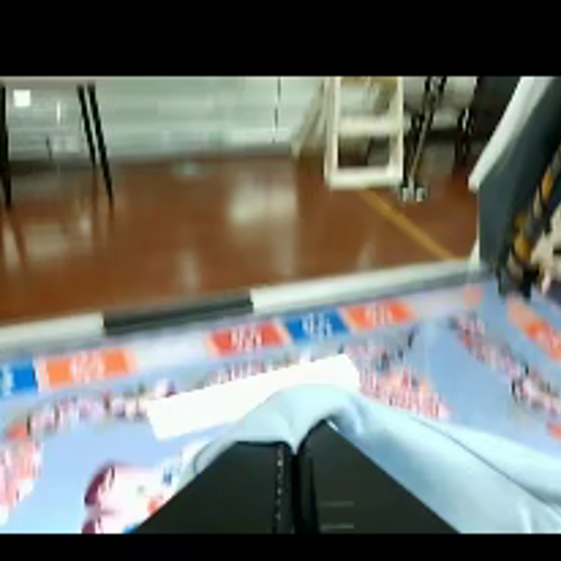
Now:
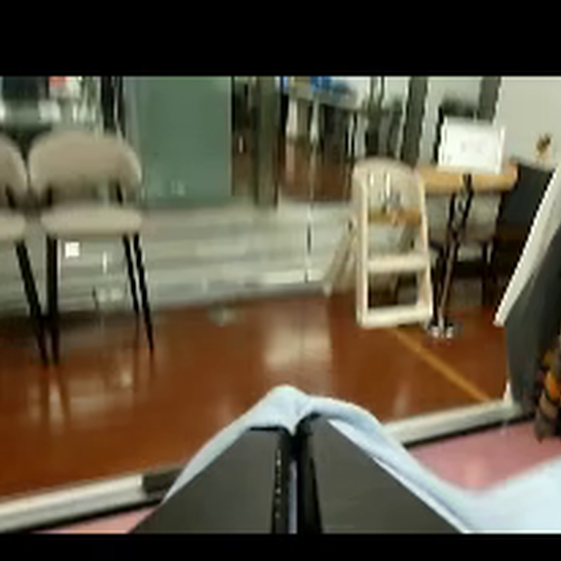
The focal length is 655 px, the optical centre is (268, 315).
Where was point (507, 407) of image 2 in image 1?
[473, 265]
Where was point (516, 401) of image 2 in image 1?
[482, 261]
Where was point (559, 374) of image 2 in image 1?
[529, 236]
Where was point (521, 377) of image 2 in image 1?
[491, 238]
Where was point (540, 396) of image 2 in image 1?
[507, 256]
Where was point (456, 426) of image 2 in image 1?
[419, 281]
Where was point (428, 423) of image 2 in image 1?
[393, 277]
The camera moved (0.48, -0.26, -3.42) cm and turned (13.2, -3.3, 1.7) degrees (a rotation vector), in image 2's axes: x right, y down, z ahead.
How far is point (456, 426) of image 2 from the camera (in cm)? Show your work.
Same point in image 1: (419, 281)
Lens distortion: small
With the camera's turn undone = (419, 281) rotated by (-13.2, 3.3, -1.7) degrees = (463, 429)
Parallax in x = 463 − 456 = 7 px, too small to triangulate
Depth ≈ 137.7 cm
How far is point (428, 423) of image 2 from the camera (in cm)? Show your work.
Same point in image 1: (393, 277)
Lens distortion: small
With the camera's turn undone = (393, 277) rotated by (-13.2, 3.3, -1.7) degrees = (436, 425)
Parallax in x = 436 − 428 = 8 px, too small to triangulate
Depth ≈ 138.0 cm
